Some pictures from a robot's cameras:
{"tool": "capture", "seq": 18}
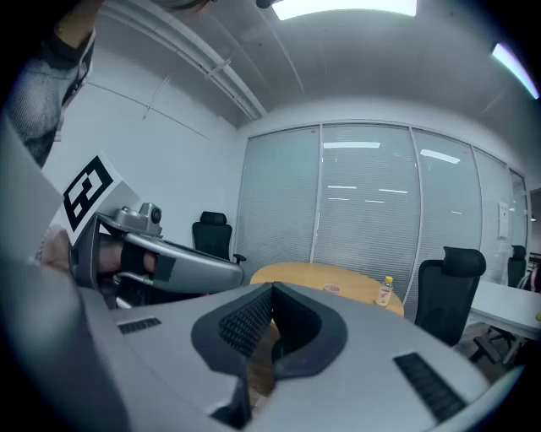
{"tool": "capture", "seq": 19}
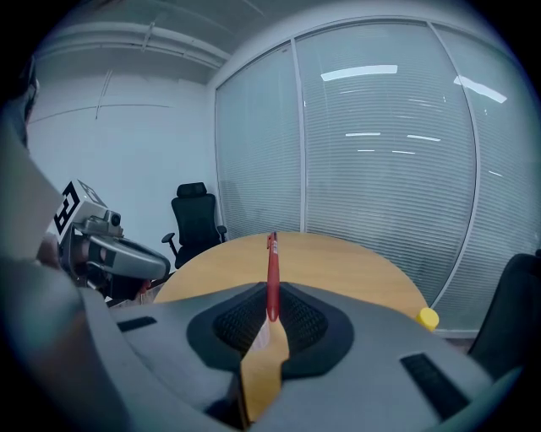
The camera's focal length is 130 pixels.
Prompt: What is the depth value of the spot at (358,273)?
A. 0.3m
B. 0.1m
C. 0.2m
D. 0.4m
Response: D

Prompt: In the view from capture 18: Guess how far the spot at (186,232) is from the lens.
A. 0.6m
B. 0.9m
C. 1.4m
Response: C

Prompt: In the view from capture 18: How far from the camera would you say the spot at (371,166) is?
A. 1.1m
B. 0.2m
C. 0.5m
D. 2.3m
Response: A

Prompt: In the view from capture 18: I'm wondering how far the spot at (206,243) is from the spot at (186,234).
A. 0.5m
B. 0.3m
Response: B

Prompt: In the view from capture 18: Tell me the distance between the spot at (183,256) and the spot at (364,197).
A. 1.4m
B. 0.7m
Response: A

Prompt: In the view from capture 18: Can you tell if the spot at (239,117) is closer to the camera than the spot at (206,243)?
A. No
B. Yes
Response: A

